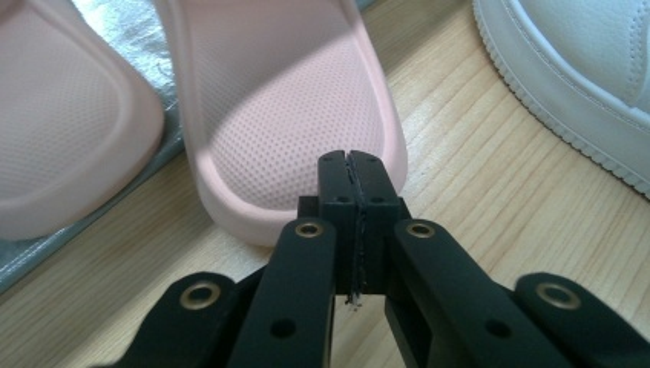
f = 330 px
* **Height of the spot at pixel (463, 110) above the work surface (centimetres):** 0
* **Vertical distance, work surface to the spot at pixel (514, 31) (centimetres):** 2
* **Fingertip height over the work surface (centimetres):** 5
